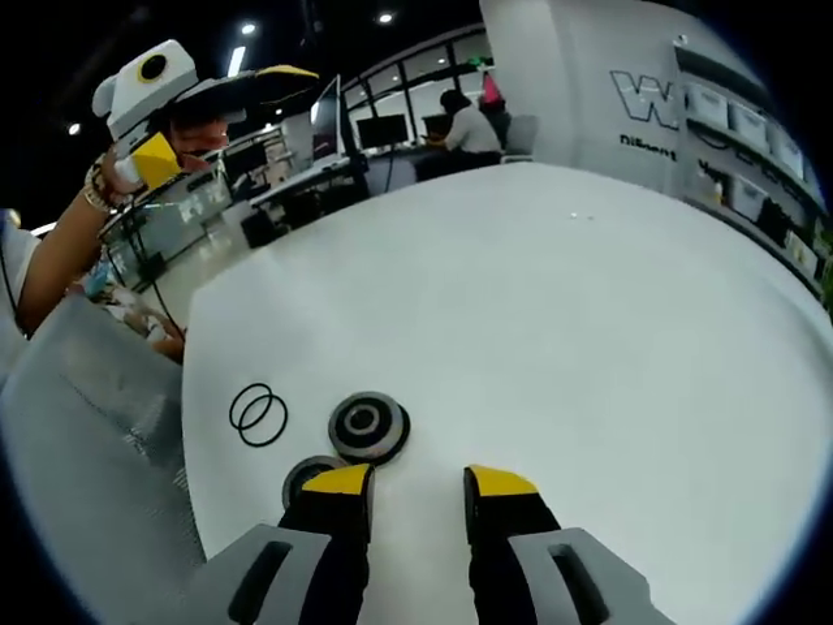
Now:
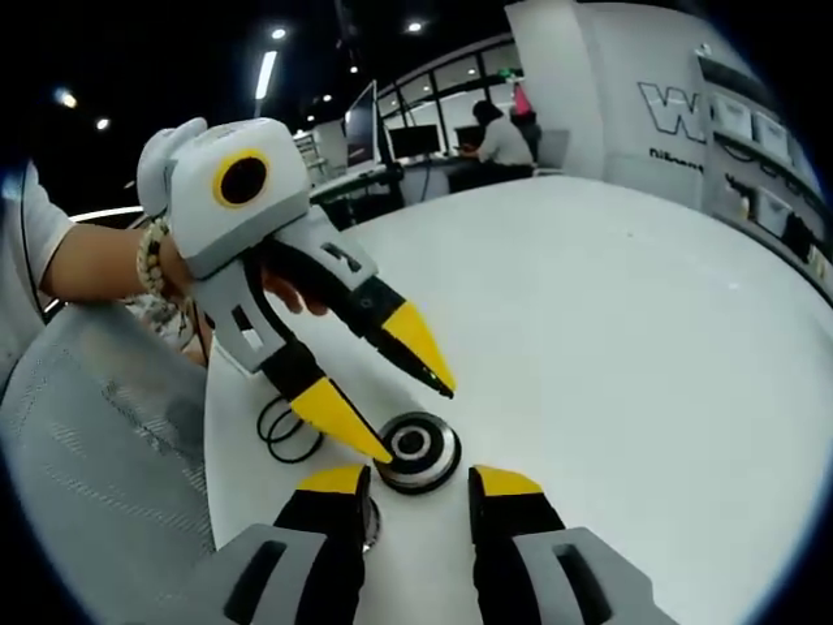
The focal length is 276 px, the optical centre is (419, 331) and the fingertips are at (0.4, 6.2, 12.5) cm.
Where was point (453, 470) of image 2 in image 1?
[401, 443]
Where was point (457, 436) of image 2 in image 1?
[406, 413]
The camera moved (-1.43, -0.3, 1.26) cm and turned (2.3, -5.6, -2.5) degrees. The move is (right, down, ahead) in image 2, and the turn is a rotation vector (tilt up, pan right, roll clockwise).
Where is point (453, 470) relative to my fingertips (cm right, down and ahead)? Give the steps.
Match in image 1: (401, 443)
Lens distortion: too large to triangulate
Depth by eye ≈ 11.8 cm
Right of the camera ≈ 1.6 cm
Down from the camera ≈ 6.5 cm
Offset = (right, down, depth) - fingertips = (1.6, 6.5, 11.8) - (0.4, 6.2, 12.5) = (1.2, 0.3, -0.7) cm
If I closed now, would that point be between the fingertips? yes
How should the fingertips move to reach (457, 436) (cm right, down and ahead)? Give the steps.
Match in image 1: (406, 413)
Lens distortion: too large to triangulate
Depth by eye ≈ 13.1 cm
Right of the camera ≈ 1.9 cm
Down from the camera ≈ 5.3 cm
Offset = (right, down, depth) - fingertips = (1.9, 5.3, 13.1) - (0.4, 6.2, 12.5) = (1.5, -0.9, 0.6) cm
If I closed now, would that point be between the fingertips? maybe
